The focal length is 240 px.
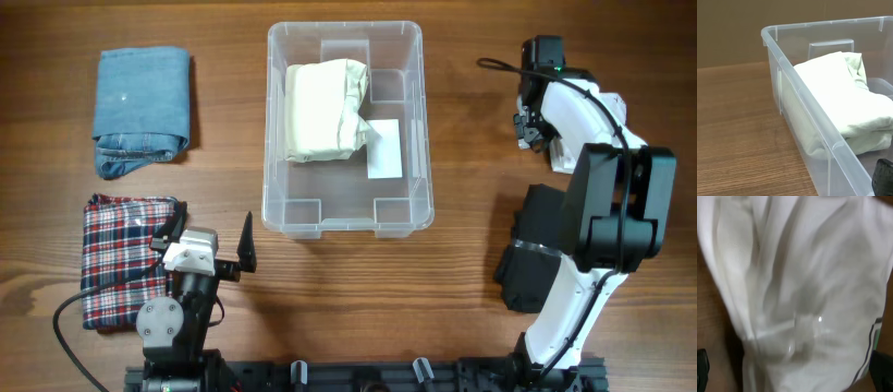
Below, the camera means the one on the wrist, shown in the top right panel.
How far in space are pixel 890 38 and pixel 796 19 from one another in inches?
8.66

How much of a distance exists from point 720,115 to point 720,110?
0.018m

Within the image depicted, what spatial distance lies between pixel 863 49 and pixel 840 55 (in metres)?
0.123

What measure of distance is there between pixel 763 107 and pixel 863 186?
0.970 feet

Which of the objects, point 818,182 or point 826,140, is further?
point 818,182

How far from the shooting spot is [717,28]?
1.777ft

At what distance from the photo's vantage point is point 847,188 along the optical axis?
0.670ft

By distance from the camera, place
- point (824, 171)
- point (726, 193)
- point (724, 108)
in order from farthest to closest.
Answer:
point (724, 108) → point (726, 193) → point (824, 171)

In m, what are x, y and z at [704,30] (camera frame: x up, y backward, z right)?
(0.160, -0.535, -0.214)

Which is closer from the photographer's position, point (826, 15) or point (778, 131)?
point (778, 131)

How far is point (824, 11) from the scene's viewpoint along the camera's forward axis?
0.599 m

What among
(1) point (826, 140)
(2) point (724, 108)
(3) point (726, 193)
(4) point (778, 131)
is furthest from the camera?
(2) point (724, 108)

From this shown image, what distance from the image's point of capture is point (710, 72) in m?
0.556

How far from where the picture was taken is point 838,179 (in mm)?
217

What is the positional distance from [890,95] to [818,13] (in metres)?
0.263

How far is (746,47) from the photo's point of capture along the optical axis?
588mm

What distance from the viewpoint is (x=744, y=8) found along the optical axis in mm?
537

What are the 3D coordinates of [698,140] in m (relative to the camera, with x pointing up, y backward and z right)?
(-0.067, -0.357, -0.151)

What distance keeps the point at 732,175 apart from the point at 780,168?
6.4 cm

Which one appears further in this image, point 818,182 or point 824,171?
point 818,182

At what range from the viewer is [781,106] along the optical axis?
1.350ft

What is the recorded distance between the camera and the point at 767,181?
0.988 feet

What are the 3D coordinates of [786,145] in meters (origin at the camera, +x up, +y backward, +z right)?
(-0.069, -0.359, -0.013)
